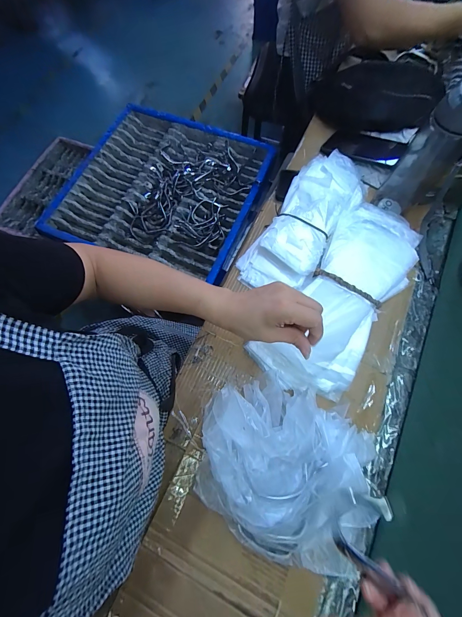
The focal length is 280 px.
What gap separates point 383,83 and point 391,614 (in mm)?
795

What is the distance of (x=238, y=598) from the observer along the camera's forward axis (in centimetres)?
38.6

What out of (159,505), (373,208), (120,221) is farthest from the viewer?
(120,221)

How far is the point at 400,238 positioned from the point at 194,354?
0.412 meters

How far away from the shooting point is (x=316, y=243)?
0.514m

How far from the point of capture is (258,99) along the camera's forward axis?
987mm

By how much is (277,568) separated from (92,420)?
346 mm

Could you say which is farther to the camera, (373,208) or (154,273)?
(373,208)

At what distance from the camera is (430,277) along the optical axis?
0.525m

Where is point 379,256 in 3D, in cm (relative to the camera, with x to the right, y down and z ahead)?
(24.9, -9.1, 48.2)

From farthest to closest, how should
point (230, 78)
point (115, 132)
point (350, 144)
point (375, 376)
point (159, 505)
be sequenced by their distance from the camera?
point (230, 78) > point (115, 132) > point (350, 144) > point (375, 376) > point (159, 505)

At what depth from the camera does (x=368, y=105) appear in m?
0.597

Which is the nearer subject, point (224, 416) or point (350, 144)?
point (224, 416)

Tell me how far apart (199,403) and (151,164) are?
0.770 meters

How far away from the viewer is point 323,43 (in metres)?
0.733

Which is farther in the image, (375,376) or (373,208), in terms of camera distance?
(373,208)

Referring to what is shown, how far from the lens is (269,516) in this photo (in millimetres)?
345

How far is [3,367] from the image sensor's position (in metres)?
0.200

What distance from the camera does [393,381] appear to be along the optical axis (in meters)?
0.474

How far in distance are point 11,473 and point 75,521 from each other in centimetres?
5.8

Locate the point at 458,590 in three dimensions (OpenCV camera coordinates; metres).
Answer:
(0.313, 0.387, 0.414)

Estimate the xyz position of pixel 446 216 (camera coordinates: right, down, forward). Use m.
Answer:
(0.418, -0.183, 0.562)

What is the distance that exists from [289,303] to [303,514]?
248 millimetres
